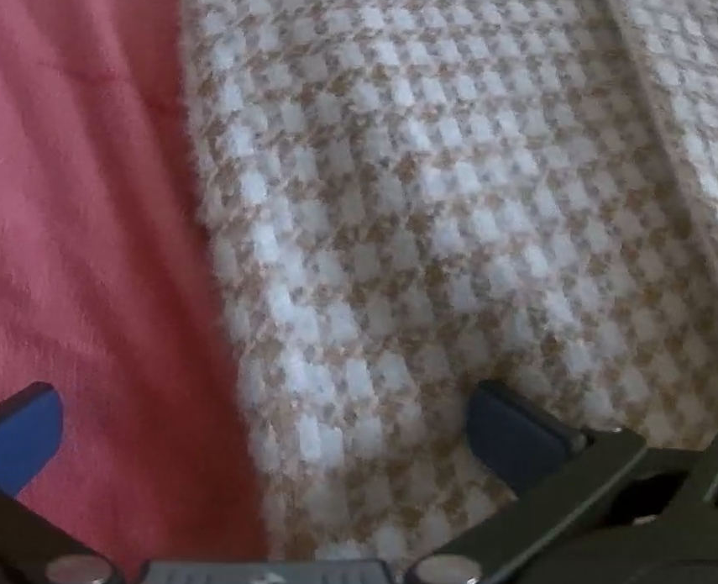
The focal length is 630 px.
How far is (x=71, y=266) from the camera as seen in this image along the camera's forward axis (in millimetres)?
158

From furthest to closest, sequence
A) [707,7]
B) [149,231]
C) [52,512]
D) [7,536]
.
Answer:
[707,7] → [149,231] → [52,512] → [7,536]

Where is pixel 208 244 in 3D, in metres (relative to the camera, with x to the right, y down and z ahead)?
(-0.039, -0.012, 0.161)

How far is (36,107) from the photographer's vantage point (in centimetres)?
17.7

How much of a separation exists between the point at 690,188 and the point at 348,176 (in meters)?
0.102

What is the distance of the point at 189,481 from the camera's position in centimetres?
14.2

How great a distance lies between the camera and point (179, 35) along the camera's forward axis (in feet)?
0.615

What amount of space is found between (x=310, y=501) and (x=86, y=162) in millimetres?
114

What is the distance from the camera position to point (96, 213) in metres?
0.164

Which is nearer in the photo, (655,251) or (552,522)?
(552,522)

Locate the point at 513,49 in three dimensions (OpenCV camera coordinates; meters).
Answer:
(0.052, -0.077, 0.190)

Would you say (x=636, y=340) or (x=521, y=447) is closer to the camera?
(x=521, y=447)

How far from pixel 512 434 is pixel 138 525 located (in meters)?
0.089

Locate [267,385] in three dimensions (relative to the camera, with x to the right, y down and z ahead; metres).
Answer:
(-0.021, 0.022, 0.146)

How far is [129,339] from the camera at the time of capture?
5.99 inches

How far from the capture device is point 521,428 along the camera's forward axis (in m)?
0.118

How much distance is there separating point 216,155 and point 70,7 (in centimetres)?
9.6

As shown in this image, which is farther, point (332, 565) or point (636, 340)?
point (636, 340)

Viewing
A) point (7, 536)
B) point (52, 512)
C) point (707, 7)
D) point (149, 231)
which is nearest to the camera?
point (7, 536)

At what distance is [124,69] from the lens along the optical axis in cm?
18.1

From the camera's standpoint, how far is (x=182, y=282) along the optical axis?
0.517 feet

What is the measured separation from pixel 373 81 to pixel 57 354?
115 mm

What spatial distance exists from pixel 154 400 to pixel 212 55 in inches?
3.99
